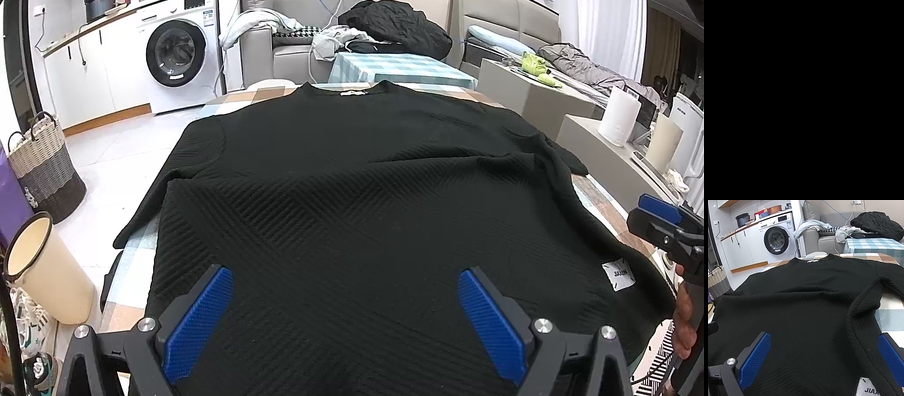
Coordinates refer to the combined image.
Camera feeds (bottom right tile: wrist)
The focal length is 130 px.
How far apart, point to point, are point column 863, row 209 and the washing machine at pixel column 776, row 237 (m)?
1.849 meters

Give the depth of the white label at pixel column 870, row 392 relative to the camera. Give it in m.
0.124 meters

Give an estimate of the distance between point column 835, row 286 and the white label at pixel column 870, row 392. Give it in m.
0.270 meters

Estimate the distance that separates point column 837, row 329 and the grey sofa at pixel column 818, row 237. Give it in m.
1.895 meters

